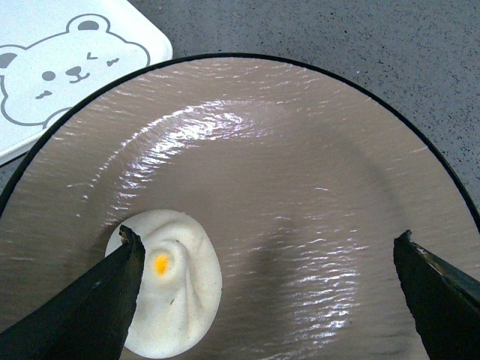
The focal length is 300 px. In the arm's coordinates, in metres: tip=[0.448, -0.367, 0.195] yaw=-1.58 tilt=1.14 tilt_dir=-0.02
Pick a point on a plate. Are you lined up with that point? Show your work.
Plate: at (302, 174)
Spot straight below the gripper: (251, 289)
Gap right in the picture ≈ 0.029 m
Gap up in the picture ≈ 0.063 m
Picture right, in the arm's axes = (cos(yaw), sin(yaw)) = (cos(-1.58), sin(-1.58)) = (-0.009, -1.000)
Picture up, in the arm's axes = (-sin(yaw), cos(yaw)) = (1.000, -0.009)
Move = gap right × picture right + gap up × picture up = 0.029 × (-0.009, -1.000) + 0.063 × (1.000, -0.009) = (0.063, -0.030) m
Goal = tip + move = (0.448, -0.367) + (0.063, -0.030) = (0.511, -0.397) m
Distance to move = √(0.063² + (-0.030)²) = 0.070 m
Lined up (within 0.02 m)? 0.070 ≥ 0.02, so no
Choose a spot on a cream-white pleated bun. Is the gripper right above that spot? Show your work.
Cream-white pleated bun: at (181, 286)
Spot straight below the gripper: (251, 289)
Gap right in the picture ≈ -0.030 m
Gap up in the picture ≈ -0.007 m
Picture right, in the arm's axes = (cos(yaw), sin(yaw)) = (cos(-1.58), sin(-1.58)) = (-0.009, -1.000)
Picture up, in the arm's axes = (-sin(yaw), cos(yaw)) = (1.000, -0.009)
Move = gap right × picture right + gap up × picture up = -0.030 × (-0.009, -1.000) + (-0.007) × (1.000, -0.009) = (-0.007, 0.030) m
Goal = tip + move = (0.448, -0.367) + (-0.007, 0.030) = (0.441, -0.337) m
Distance to move = √((-0.007)² + 0.030²) = 0.031 m
Lined up (within 0.02 m)? 0.031 ≥ 0.02, so no
